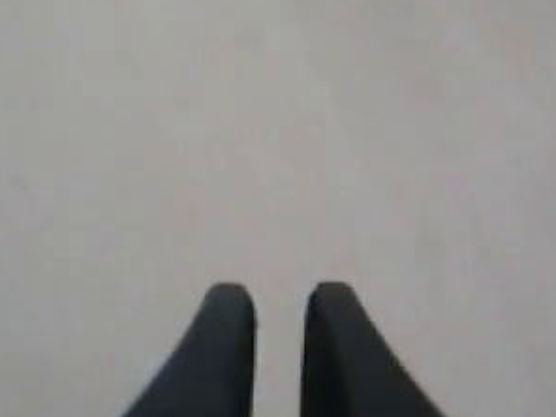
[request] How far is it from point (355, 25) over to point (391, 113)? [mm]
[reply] 76 mm
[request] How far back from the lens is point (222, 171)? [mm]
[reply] 476 mm
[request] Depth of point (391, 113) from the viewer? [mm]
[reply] 485 mm
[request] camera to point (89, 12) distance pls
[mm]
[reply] 577 mm
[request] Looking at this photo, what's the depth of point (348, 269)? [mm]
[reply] 427 mm
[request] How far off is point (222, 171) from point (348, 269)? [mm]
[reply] 90 mm
